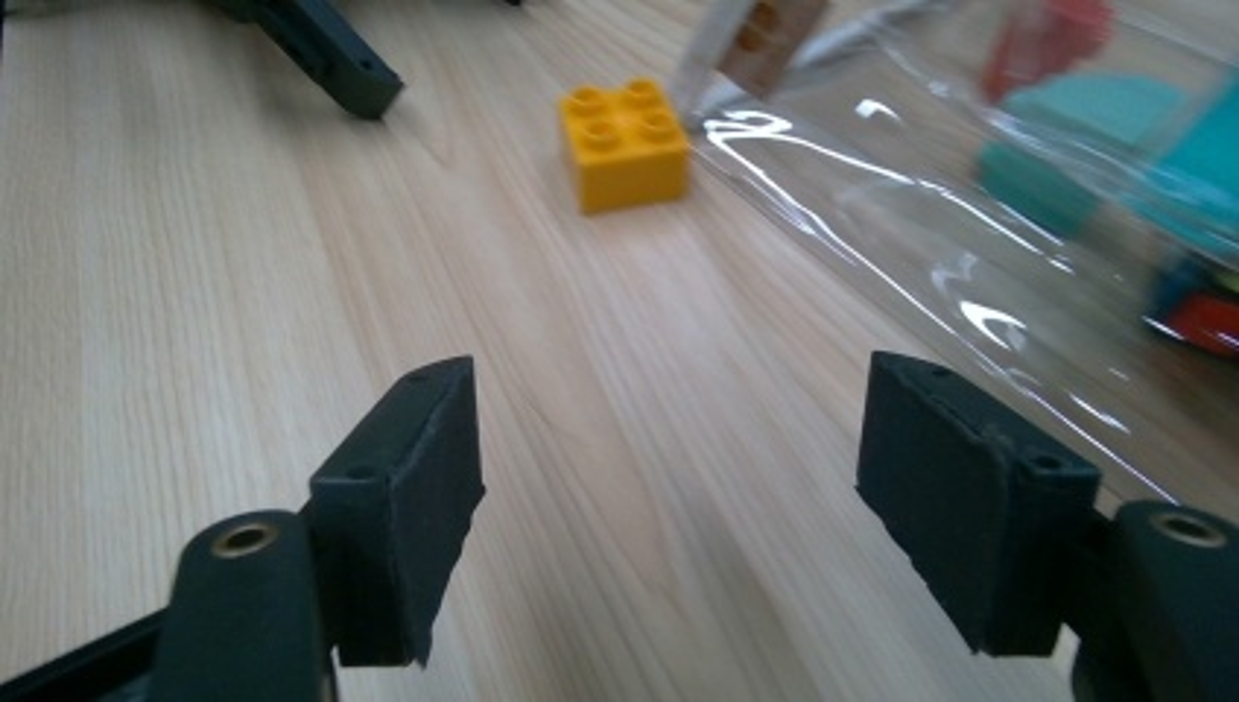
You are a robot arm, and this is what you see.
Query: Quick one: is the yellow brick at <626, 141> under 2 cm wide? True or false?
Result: false
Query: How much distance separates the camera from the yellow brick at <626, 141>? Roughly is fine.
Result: 17 cm
